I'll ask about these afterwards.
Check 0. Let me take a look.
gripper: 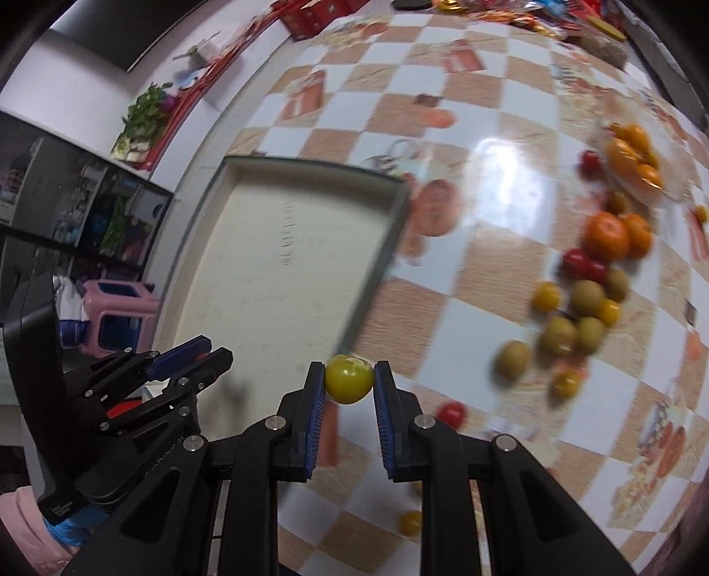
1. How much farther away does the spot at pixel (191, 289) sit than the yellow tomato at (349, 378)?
165 mm
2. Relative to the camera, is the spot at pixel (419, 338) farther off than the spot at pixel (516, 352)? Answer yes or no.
yes
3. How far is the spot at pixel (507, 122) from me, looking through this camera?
184 mm
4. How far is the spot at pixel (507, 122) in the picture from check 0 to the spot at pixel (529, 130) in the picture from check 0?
23 mm
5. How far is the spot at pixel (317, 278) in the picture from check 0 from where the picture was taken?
222 mm
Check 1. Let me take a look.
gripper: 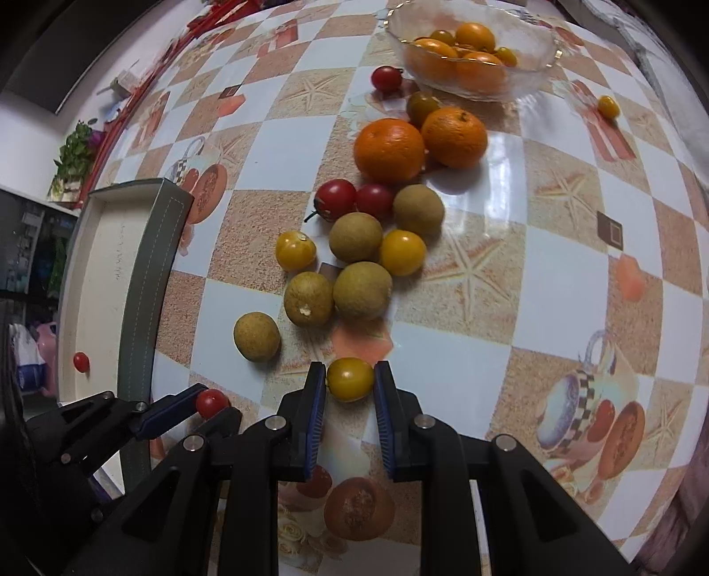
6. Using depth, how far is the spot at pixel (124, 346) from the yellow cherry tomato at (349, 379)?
165 mm
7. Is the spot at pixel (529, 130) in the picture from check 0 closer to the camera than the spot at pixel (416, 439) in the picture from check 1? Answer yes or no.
no
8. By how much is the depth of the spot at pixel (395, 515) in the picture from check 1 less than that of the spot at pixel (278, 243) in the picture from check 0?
120 mm
